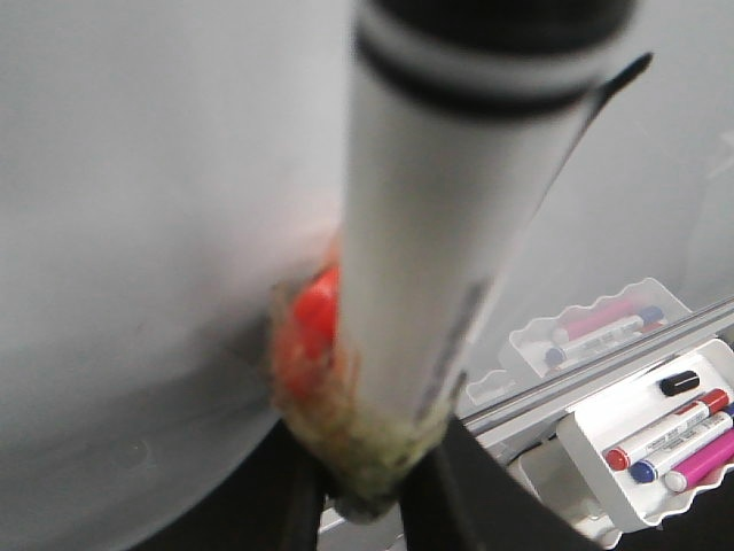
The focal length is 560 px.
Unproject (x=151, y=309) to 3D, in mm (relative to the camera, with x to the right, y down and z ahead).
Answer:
(-29, 8, 77)

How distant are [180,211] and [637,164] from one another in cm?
10.8

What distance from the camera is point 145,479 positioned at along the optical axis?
109mm

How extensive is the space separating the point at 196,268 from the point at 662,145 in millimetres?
111

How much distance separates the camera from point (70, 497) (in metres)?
0.11

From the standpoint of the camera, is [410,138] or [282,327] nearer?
[410,138]

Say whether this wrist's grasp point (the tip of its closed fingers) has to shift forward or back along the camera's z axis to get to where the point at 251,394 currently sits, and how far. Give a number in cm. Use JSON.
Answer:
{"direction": "back", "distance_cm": 1.9}

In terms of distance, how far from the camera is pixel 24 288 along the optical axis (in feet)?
0.24

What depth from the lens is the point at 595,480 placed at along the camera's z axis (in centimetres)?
41.0

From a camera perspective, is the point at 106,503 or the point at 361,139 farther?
the point at 106,503

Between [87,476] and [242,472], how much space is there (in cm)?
3.8

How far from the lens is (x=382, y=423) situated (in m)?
0.09

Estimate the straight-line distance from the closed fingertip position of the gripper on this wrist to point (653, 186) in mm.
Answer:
95

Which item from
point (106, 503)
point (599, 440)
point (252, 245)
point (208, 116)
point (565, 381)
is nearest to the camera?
point (208, 116)

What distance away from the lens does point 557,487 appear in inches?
18.77

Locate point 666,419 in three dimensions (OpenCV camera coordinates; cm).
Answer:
(23.8, 13.3, 45.5)

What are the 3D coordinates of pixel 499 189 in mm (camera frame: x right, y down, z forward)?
(19, -9, 82)

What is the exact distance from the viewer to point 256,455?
0.265ft

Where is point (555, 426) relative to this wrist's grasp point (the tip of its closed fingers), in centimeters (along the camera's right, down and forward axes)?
(14.4, 10.0, 31.9)

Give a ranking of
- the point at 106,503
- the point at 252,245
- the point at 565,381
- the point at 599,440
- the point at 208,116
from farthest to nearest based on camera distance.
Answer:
the point at 599,440 → the point at 565,381 → the point at 106,503 → the point at 252,245 → the point at 208,116

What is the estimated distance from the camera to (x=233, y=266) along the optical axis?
0.08m

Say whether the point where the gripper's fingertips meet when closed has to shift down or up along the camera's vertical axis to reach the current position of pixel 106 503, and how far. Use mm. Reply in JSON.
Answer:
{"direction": "down", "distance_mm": 19}

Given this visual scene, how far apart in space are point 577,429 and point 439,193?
1.294ft

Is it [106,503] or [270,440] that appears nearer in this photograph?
[270,440]

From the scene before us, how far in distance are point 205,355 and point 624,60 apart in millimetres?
87

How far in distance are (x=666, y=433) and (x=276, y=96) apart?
0.48m

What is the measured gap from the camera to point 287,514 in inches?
2.64
